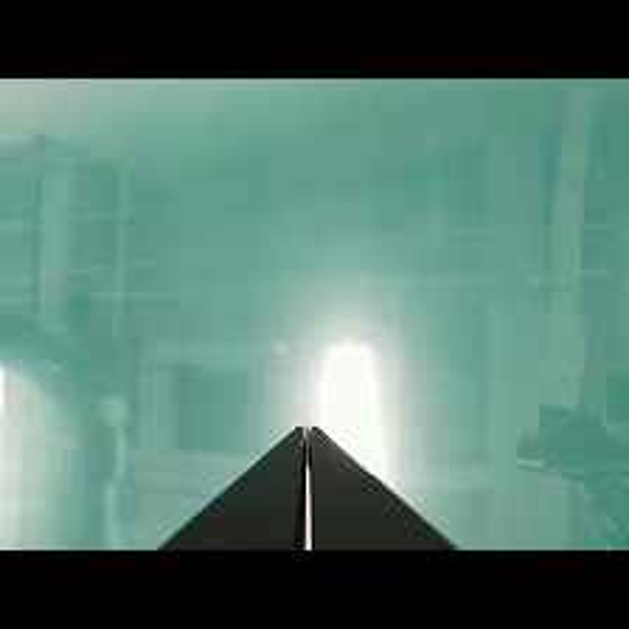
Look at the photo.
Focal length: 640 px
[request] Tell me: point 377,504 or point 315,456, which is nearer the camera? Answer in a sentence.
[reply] Point 377,504 and point 315,456 differ in depth, and the closer of them is point 377,504.
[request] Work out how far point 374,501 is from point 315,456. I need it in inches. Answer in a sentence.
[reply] The vector from point 374,501 to point 315,456 has a length of 1.1 inches.
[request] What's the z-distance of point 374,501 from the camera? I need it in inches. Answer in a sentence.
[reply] Seen from the camera, point 374,501 lies at a depth of 4.8 inches.
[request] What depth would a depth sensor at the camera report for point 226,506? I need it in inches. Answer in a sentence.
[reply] The camera's distance to point 226,506 comes out to 4.6 inches.
